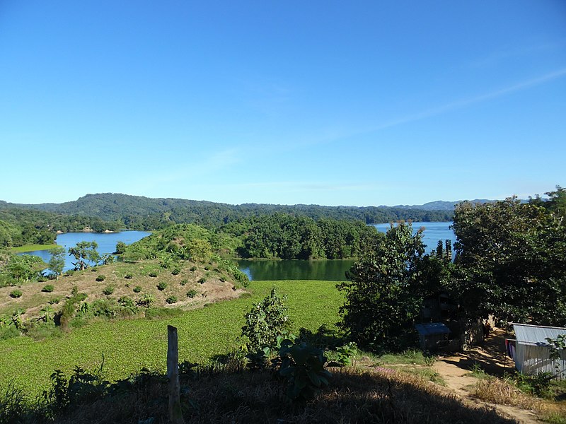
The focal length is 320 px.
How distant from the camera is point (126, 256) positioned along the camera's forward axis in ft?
141

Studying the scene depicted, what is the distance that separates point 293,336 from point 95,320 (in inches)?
860

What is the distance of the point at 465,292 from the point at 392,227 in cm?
357

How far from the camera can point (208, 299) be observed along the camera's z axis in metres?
30.4

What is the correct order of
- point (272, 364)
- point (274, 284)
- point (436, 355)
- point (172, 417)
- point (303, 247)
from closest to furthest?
point (172, 417) → point (272, 364) → point (436, 355) → point (274, 284) → point (303, 247)

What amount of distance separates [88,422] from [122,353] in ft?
47.6

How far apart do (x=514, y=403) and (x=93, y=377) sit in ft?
26.5

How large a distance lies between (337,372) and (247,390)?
2.56m

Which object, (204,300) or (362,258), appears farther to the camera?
(204,300)

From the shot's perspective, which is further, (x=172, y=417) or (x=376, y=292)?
(x=376, y=292)

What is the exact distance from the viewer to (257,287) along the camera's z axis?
3856 centimetres

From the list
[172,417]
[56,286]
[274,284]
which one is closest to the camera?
[172,417]

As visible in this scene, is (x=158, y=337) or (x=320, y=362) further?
(x=158, y=337)

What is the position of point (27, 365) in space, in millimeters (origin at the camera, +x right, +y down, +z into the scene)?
(-12314, 7429, 15469)

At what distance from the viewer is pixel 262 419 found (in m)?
4.38

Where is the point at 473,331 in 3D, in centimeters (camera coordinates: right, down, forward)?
(764, 480, 1284)

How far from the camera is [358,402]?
16.2 ft

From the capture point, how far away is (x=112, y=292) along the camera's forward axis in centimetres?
2627

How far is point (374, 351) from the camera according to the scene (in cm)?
1205

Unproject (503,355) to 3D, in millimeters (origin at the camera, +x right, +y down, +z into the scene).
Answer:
(7835, 5093, 11391)

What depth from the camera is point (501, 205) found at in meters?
16.4

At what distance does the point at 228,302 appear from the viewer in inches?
1215

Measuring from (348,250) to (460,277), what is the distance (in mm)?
63852
